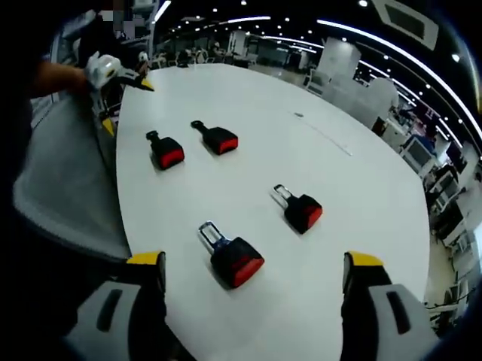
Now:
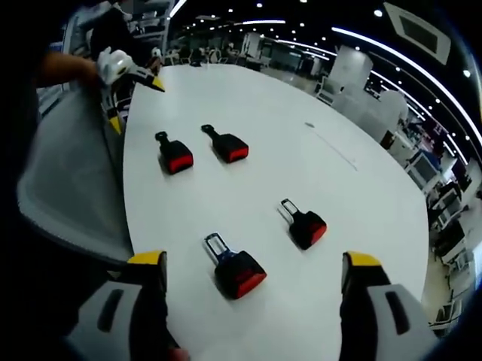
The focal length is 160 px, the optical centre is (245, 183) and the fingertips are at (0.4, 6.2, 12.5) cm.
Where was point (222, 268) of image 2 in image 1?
[218, 256]
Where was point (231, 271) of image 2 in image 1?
[227, 259]
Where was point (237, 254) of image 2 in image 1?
[232, 241]
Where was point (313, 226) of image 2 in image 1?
[308, 208]
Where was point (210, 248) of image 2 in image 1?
[205, 237]
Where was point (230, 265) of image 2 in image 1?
[225, 253]
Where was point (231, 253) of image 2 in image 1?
[226, 241]
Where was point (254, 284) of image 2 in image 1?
[251, 271]
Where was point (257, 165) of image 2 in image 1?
[247, 155]
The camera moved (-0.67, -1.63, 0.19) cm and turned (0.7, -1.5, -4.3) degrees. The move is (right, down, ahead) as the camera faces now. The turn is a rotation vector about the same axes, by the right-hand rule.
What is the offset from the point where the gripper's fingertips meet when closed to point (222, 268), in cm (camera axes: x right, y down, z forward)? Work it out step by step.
In image 1: (218, 256)
Lens distortion: too large to triangulate
Depth ≈ 16.2 cm
Right of the camera ≈ -2.7 cm
Down from the camera ≈ 9.6 cm
From the fingertips = (right, down, depth) - fingertips = (-2.7, 9.6, 16.2) - (0.4, 6.2, 12.5) = (-3.1, 3.4, 3.7) cm
If I closed now, would that point be between the fingertips? no
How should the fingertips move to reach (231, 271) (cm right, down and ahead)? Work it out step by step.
In image 1: (227, 259)
Lens distortion: too large to triangulate
Depth ≈ 15.8 cm
Right of the camera ≈ -1.6 cm
Down from the camera ≈ 9.7 cm
From the fingertips = (right, down, depth) - fingertips = (-1.6, 9.7, 15.8) - (0.4, 6.2, 12.5) = (-2.0, 3.5, 3.3) cm
If I closed now, would that point be between the fingertips? no
